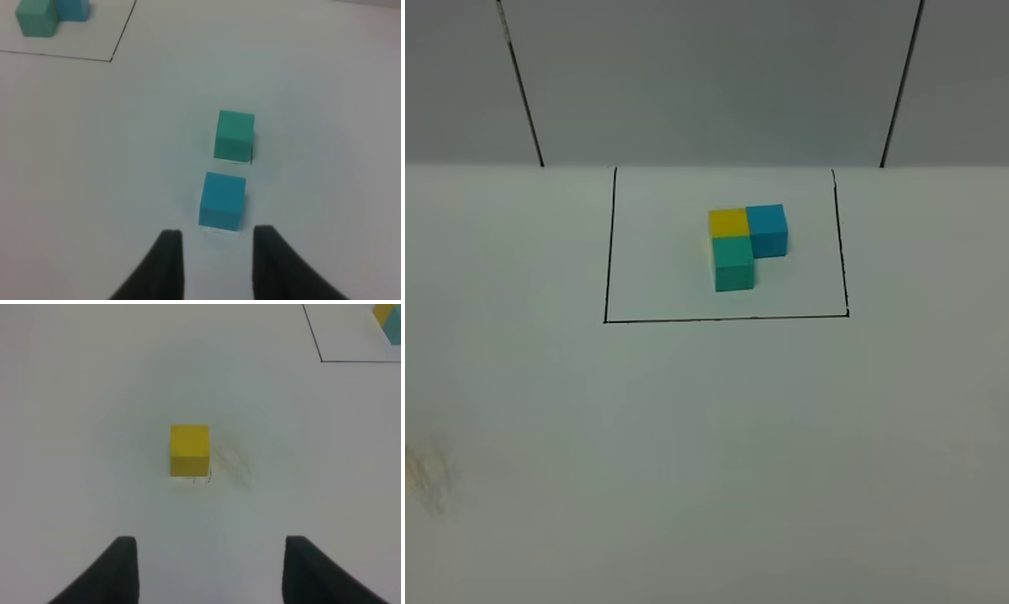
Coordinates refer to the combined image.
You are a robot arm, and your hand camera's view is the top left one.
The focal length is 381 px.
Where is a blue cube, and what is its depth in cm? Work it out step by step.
Position in the image: (222, 201)
Opposite edges: (219, 228), (227, 175)
Span in pixels = sqrt((227 - 219)^2 + (228 - 175)^2) = 54 px
True span ≈ 5.6 cm
Distance from the camera = focal length * true span / span in pixels = 381 * 5.6 / 54 = 39.5 cm
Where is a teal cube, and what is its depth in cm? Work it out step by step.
Position in the image: (235, 134)
Opposite edges: (232, 159), (238, 112)
Span in pixels = sqrt((238 - 232)^2 + (159 - 112)^2) = 47 px
True span ≈ 5.5 cm
Distance from the camera = focal length * true span / span in pixels = 381 * 5.5 / 47 = 44.6 cm
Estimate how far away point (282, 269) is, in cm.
8.9
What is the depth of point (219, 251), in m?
0.375
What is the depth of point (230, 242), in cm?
38.1
